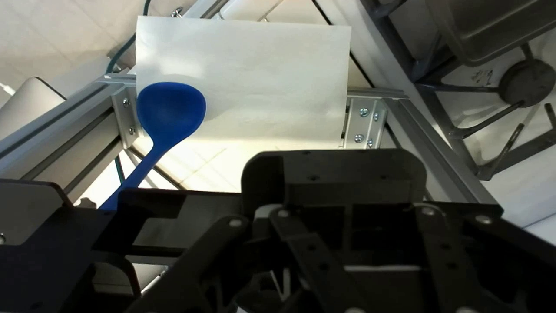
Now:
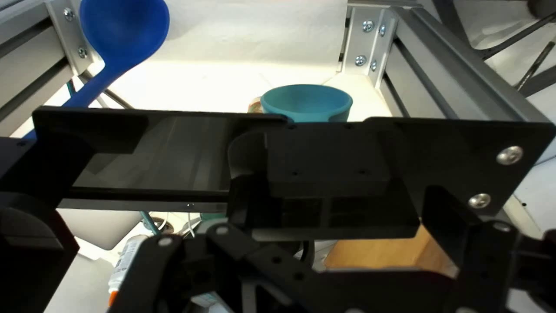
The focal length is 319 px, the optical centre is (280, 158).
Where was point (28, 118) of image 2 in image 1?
[89, 185]
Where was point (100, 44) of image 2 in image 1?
[150, 125]
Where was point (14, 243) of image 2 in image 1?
[99, 289]
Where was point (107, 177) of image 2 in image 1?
[161, 239]
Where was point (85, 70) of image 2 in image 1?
[132, 144]
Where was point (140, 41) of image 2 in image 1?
[181, 124]
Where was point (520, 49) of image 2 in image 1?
[498, 127]
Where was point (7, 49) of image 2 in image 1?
[82, 134]
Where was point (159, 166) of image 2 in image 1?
[202, 231]
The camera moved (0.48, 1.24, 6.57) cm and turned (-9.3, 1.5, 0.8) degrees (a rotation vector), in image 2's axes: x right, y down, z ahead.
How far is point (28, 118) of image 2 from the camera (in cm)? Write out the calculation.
In image 1: (89, 185)
Lens distortion: small
Corrected for the turn = (89, 185) rotated by (9.3, -1.5, -0.8) degrees = (78, 136)
Shift in x = 78 - 28 = 50 px
Pixels from centre = 78 - 280 = -202 px
Depth = (focal length * move right - pixels from centre * move ahead) / shift = (319 * 0.48 - (-202) * 6.57) / 50 = (153.12 - (-1327.14)) / 50 = 1480.26 / 50 = 29.6 cm
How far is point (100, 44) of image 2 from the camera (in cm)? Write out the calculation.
In image 1: (150, 125)
Lens distortion: small
Corrected for the turn = (150, 125) rotated by (9.3, -1.5, -0.8) degrees = (135, 73)
Shift in x = 135 - 100 = 35 px
Pixels from centre = 135 - 280 = -145 px
Depth = (focal length * move right - pixels from centre * move ahead) / shift = (319 * 0.48 - (-145) * 6.57) / 35 = (153.12 - (-952.65)) / 35 = 1105.77 / 35 = 31.6 cm
